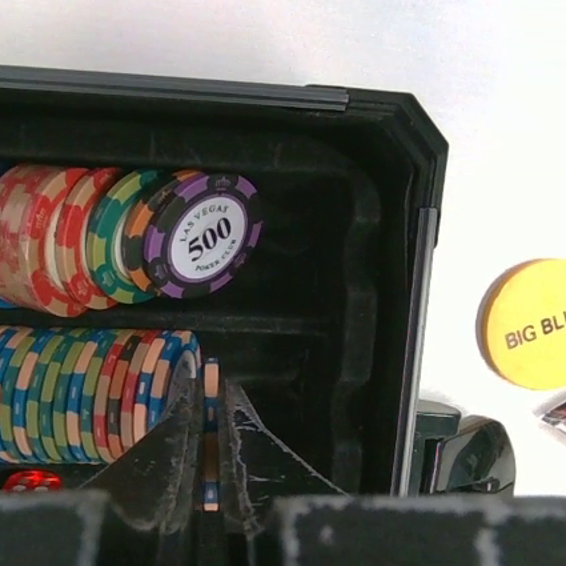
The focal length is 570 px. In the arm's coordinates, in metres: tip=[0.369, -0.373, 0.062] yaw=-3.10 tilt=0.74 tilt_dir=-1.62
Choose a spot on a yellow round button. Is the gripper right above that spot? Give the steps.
Yellow round button: at (545, 306)
Where the gripper would land: (203, 361)
Gap right in the picture ≈ 0.122 m
Gap up in the picture ≈ 0.014 m
Picture right, in the arm's axes = (cos(yaw), sin(yaw)) = (cos(-3.10), sin(-3.10)) = (-0.999, -0.042)
Picture up, in the arm's axes = (-sin(yaw), cos(yaw)) = (0.042, -0.999)
Move = gap right × picture right + gap up × picture up = 0.122 × (-0.999, -0.042) + 0.014 × (0.042, -0.999) = (-0.121, -0.019) m
Target = tip + move = (0.369, -0.373) + (-0.121, -0.019) = (0.248, -0.392) m
Length of the move = √((-0.121)² + (-0.019)²) = 0.122 m
Lined up (within 0.02 m)? 0.122 ≥ 0.02, so no
